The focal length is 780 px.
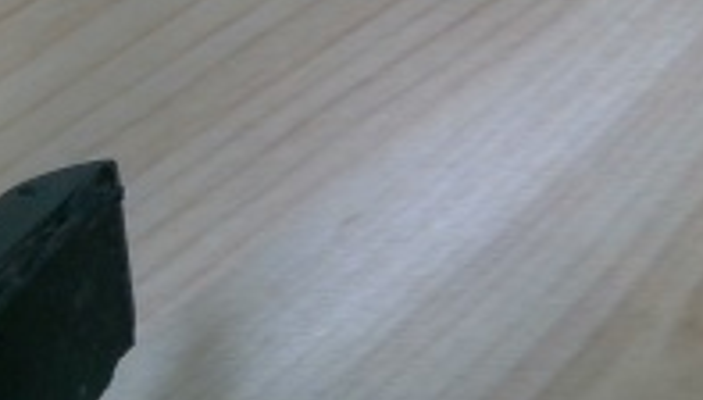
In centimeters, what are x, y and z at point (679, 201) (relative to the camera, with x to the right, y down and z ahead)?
(5.6, 0.0, 12.9)

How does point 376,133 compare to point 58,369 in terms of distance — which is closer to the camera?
point 58,369

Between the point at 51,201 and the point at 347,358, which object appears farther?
the point at 347,358

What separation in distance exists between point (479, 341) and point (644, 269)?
3.0 centimetres

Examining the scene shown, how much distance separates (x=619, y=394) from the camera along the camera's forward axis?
0.12 meters

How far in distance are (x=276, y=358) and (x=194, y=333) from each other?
0.01 meters

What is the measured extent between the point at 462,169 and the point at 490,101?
1.4 centimetres

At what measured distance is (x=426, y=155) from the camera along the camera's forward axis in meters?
0.13

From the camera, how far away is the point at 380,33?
142 millimetres

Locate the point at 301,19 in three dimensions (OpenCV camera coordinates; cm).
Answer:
(-0.9, -3.4, 14.3)

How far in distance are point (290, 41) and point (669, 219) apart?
7.3 cm

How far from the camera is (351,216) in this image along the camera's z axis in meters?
0.13

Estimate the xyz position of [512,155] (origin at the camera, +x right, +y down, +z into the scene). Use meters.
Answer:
(0.028, -0.008, 0.132)

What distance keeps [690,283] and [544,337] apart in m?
0.03

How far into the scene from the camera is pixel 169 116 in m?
0.14

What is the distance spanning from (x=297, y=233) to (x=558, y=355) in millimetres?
46

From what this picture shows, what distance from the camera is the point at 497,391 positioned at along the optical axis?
0.12 m

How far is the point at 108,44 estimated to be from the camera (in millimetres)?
142

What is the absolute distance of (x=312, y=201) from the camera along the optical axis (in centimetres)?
13.0

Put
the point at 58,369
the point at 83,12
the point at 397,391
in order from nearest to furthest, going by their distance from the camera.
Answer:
the point at 58,369
the point at 397,391
the point at 83,12

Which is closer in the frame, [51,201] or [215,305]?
[51,201]

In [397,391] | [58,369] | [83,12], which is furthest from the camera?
[83,12]

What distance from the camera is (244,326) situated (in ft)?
0.41
